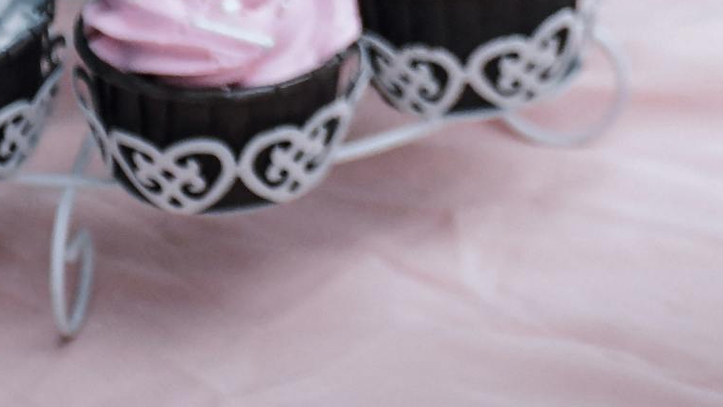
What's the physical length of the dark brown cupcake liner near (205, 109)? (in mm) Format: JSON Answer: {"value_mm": 65}
